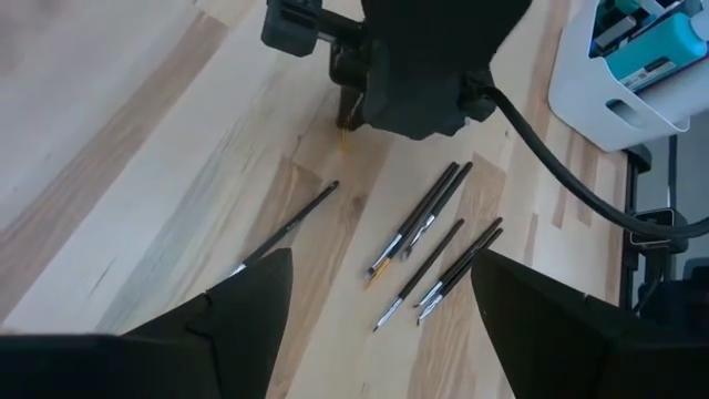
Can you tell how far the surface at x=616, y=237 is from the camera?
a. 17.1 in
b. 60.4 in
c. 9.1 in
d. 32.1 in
a.
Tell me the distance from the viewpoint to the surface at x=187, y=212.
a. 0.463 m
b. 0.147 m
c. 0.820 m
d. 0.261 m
d.
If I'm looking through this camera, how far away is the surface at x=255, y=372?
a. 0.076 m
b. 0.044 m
a.
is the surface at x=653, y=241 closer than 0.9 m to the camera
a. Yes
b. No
a.
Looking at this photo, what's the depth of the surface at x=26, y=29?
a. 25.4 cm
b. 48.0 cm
a.
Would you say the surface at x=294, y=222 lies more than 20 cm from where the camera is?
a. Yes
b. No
a.
